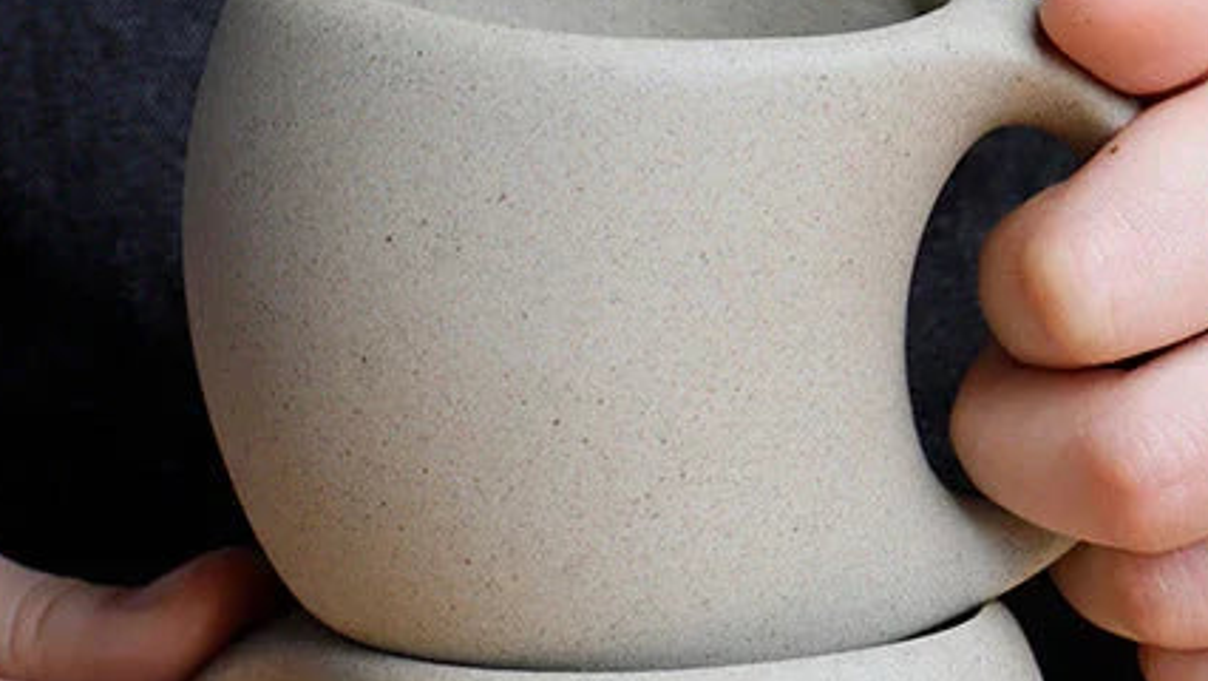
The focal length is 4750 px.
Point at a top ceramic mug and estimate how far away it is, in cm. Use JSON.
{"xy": [602, 270], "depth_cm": 55.5}
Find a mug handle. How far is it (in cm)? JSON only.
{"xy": [982, 112], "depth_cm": 57.1}
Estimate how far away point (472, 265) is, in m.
0.556
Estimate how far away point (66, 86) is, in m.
0.750
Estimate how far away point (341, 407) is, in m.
0.568
